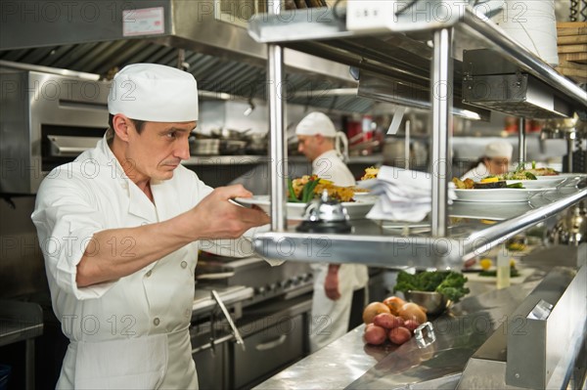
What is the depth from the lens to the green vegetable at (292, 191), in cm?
158.9
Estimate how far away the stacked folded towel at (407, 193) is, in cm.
129.7
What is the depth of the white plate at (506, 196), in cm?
167.2
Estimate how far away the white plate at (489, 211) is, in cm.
157.1
